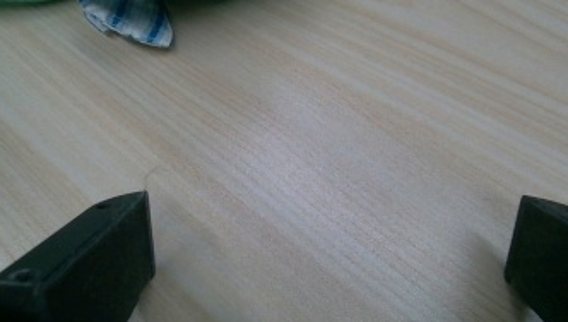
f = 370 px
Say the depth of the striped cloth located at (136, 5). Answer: 14.1 centimeters.
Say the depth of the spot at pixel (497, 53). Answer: 13.3 centimeters.
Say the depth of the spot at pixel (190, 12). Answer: 14.7 centimeters.
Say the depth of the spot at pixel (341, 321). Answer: 9.0 centimeters.
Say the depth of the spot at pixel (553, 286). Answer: 7.0 centimeters.
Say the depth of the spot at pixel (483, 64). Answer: 13.1 centimeters.
